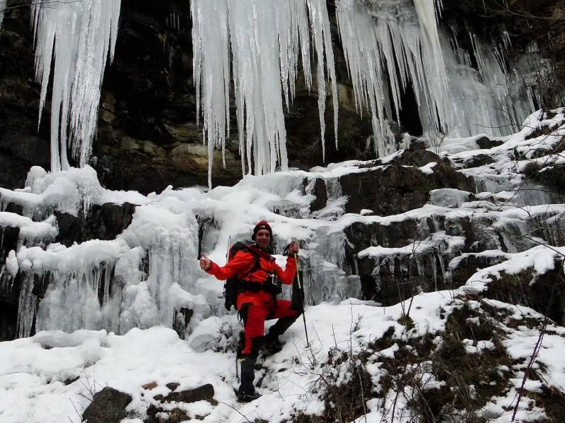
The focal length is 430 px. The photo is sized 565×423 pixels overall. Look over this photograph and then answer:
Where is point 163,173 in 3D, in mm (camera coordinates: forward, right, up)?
(10156, -2839, 912)

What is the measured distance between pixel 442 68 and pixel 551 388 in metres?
9.05

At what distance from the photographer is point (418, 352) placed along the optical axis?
2889mm

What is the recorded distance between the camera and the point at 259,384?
3.53 m

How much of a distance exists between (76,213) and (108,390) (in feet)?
12.6

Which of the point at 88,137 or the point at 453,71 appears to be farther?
the point at 453,71

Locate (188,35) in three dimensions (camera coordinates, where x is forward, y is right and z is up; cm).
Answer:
(955, -211, 395)

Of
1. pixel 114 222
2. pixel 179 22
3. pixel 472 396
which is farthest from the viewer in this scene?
pixel 179 22

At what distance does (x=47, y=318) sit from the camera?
16.2ft

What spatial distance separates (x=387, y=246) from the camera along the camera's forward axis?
19.4ft

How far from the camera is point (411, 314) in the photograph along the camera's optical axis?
3260 millimetres

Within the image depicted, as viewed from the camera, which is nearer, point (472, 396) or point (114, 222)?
point (472, 396)

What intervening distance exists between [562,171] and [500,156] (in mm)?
1298

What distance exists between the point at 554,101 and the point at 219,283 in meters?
4.87

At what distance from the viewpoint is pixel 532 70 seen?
1102 centimetres

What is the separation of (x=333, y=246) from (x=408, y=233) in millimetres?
1115

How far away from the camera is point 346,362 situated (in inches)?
118

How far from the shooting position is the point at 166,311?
484 centimetres

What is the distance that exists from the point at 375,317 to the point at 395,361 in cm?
79

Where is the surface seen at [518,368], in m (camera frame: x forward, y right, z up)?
(2.49, 1.38, -0.92)

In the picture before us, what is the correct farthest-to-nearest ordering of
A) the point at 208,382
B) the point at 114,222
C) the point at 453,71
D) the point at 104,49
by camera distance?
1. the point at 453,71
2. the point at 104,49
3. the point at 114,222
4. the point at 208,382

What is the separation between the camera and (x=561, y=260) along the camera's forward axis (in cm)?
313

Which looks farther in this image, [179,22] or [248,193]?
[179,22]
